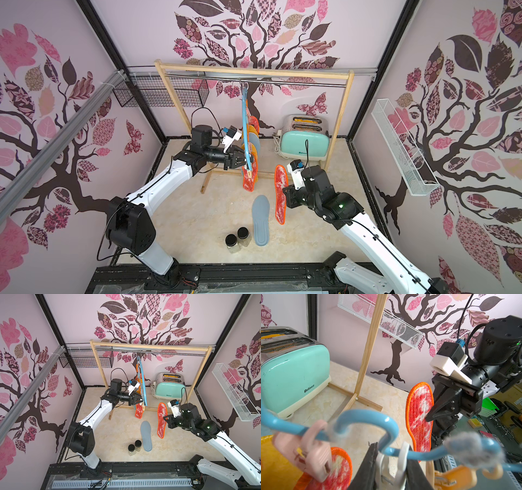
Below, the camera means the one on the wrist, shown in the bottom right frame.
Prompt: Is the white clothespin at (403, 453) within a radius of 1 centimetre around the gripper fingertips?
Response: No.

